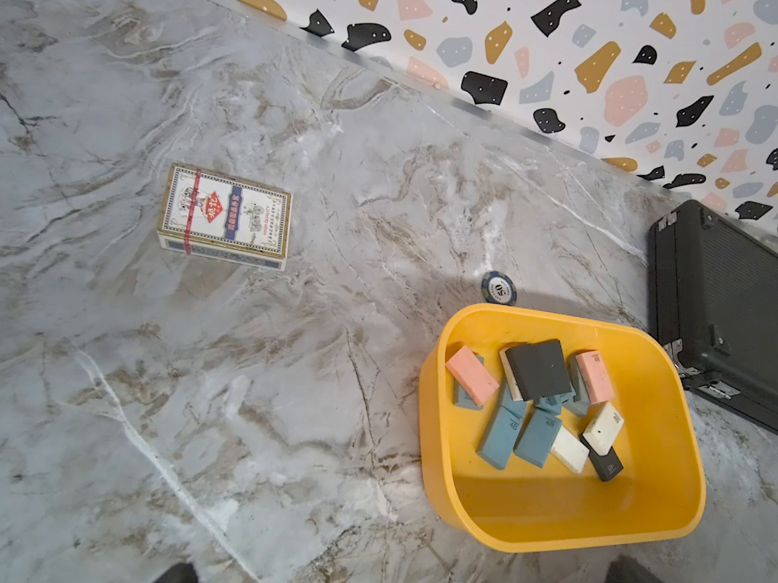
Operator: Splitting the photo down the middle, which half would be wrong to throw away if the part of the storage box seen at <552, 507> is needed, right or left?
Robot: right
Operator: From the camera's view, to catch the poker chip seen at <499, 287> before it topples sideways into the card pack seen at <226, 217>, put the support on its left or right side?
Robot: left
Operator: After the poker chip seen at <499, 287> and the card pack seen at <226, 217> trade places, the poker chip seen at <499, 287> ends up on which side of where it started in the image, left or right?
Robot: left
